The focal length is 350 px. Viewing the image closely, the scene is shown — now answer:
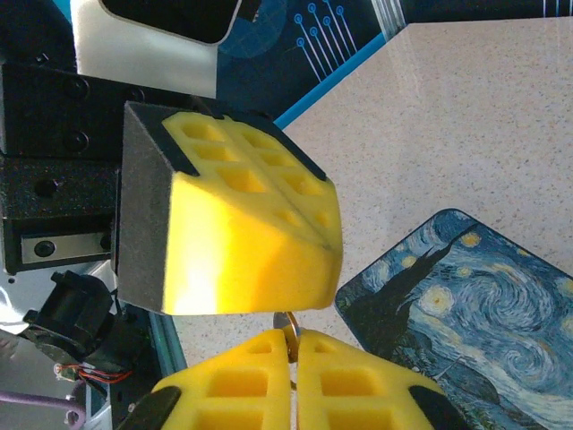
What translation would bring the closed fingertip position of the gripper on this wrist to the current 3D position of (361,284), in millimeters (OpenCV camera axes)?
(58, 19, 191)

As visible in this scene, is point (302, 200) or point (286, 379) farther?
point (302, 200)

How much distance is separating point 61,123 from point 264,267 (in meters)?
0.077

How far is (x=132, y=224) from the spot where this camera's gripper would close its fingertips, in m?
0.054

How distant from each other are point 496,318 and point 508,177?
21.3cm

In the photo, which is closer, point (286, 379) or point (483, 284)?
point (286, 379)

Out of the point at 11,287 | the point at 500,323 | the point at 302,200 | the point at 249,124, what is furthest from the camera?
the point at 11,287

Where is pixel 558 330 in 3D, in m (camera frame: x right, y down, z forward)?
(0.153, 0.063, 0.197)

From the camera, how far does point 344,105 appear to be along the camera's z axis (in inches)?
25.60

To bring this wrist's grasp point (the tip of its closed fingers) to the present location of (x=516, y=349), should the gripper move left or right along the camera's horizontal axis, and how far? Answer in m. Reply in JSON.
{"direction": "right", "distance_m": 0.131}

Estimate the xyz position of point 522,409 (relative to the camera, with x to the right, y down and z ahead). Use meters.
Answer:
(0.123, 0.101, 0.182)

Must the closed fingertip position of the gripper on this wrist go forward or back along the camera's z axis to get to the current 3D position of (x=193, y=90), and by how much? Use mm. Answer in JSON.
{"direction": "forward", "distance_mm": 40}

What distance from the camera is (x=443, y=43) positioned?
61.9cm

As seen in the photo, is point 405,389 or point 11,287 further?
point 11,287

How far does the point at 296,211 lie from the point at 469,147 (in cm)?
41.7

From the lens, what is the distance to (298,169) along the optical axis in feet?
0.340

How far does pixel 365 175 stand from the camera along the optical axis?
488 mm

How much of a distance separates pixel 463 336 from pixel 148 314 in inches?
17.67

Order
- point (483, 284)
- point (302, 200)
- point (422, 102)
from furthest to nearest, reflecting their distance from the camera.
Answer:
1. point (422, 102)
2. point (483, 284)
3. point (302, 200)

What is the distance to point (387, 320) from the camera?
253mm

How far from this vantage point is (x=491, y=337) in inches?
8.32

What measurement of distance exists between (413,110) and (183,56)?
18.85 inches

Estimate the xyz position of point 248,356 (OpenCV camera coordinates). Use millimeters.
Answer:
(-9, 30, 75)

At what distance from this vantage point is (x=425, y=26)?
69.6 cm

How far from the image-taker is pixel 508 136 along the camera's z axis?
0.405 metres

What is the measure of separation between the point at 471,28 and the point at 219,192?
70.9 cm

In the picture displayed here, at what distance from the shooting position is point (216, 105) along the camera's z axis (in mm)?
122
